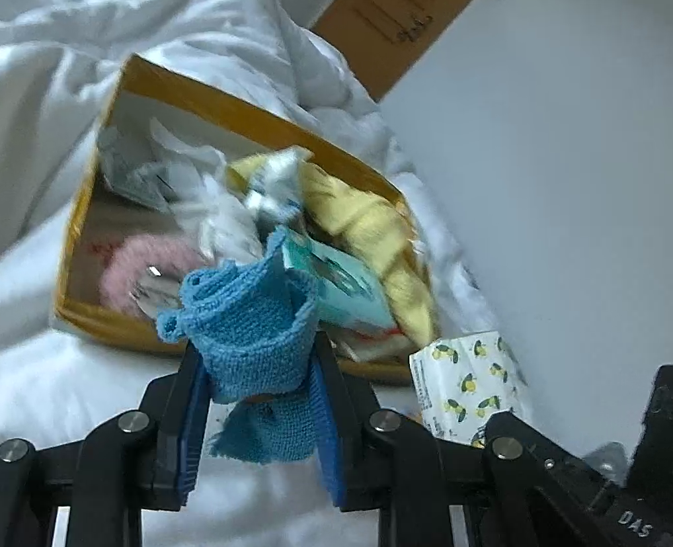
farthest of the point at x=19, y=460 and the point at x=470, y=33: The point at x=470, y=33.
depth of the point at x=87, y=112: 24 cm.
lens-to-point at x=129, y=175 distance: 18 cm.
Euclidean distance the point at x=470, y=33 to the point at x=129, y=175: 196 cm.
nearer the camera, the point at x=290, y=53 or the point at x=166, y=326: The point at x=166, y=326.
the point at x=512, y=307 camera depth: 143 cm.
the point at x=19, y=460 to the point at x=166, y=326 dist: 6 cm.
